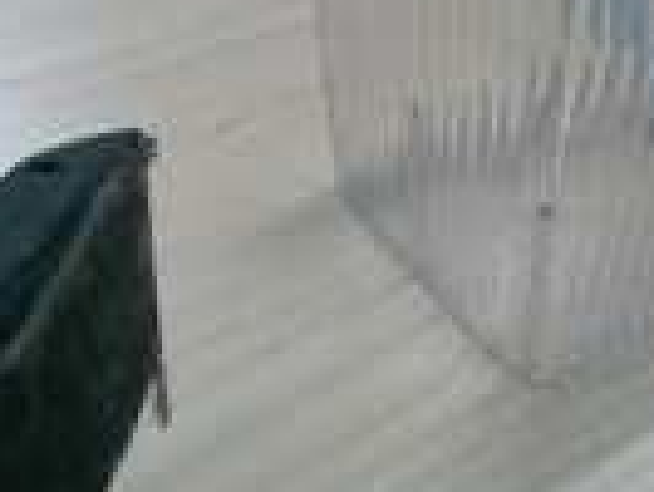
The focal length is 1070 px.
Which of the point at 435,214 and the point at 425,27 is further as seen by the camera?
the point at 435,214

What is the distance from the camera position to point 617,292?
21.5cm

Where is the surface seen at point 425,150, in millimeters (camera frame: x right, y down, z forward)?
(20, -20, 215)

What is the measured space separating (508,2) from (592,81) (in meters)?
0.02

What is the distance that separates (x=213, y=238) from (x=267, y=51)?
80 millimetres

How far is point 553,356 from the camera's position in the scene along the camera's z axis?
219 millimetres

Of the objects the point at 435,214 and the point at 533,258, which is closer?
the point at 533,258

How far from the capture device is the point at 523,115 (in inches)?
6.93

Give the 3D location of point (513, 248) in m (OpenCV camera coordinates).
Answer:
(0.035, 0.000, 0.199)

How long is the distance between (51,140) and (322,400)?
0.380 feet

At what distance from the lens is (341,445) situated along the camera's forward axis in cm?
21.5

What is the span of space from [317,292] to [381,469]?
4.9 centimetres

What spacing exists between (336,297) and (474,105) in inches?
2.79

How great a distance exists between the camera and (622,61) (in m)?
0.17

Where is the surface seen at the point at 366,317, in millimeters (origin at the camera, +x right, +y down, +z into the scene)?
(9, 15, 240)

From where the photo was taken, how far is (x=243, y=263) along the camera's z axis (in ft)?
0.83

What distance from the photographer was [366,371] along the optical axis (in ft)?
0.75

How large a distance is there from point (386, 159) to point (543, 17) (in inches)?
3.17

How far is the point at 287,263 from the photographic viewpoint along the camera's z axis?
0.25 metres

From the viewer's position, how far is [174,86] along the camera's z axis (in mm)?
306
